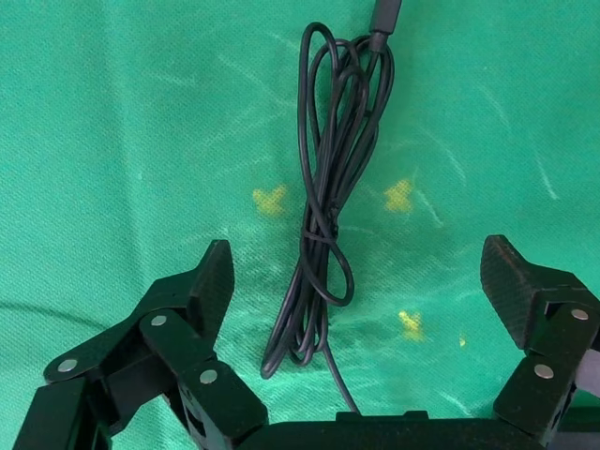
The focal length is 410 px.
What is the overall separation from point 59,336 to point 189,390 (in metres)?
0.13

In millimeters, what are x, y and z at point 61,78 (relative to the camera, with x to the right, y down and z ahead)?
(-95, -59, 170)

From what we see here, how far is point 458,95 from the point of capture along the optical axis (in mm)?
178

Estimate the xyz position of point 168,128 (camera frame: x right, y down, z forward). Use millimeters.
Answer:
(-54, -40, 173)

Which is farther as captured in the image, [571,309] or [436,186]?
[436,186]

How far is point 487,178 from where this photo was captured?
0.18 metres

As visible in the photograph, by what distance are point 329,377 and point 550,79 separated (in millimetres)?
171

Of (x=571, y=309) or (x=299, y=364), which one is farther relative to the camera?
(x=299, y=364)

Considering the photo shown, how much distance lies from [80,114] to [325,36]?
0.10 meters

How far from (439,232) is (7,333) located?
189 mm

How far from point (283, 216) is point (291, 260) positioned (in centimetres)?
2.0

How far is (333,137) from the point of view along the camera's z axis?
6.51 inches

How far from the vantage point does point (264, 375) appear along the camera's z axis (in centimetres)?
17.5

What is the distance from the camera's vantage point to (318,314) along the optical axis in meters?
0.17

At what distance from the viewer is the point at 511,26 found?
0.18m

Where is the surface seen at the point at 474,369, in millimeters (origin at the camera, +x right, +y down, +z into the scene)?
(84, 69, 189)

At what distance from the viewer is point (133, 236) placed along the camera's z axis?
176 millimetres

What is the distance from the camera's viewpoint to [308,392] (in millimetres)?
186

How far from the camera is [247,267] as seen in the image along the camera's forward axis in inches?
7.07

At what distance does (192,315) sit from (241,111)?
0.10 m
